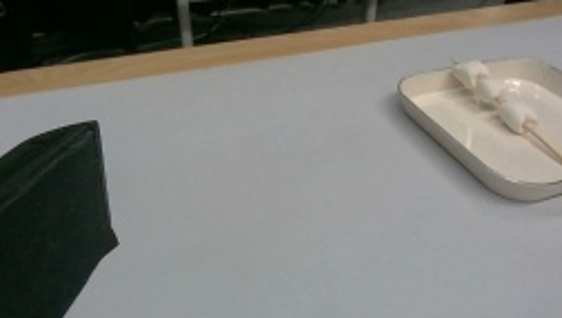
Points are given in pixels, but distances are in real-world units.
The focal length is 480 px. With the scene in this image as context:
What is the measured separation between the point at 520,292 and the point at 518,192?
0.067m

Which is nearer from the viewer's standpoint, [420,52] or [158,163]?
[158,163]

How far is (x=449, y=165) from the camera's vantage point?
1.058 feet

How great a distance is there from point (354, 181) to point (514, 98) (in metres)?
0.155

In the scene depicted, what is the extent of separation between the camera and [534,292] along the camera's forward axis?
0.788ft

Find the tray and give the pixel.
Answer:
[540, 179]

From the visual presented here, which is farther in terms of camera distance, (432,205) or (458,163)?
(458,163)

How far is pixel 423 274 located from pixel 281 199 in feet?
0.309

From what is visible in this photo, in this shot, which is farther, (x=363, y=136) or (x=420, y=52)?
(x=420, y=52)

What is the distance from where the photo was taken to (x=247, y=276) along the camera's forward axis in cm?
25.1

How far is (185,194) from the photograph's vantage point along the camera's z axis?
30.1 cm

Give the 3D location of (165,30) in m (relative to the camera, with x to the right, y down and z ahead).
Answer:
(-0.489, -0.547, 2.030)

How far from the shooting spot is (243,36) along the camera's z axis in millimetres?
2078

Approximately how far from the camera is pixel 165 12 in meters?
1.834

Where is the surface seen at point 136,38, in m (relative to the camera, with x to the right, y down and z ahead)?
(-0.538, -0.448, 1.790)

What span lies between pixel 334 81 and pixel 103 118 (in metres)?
0.193

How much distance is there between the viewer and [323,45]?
532 mm

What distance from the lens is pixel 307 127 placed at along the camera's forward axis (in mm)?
362
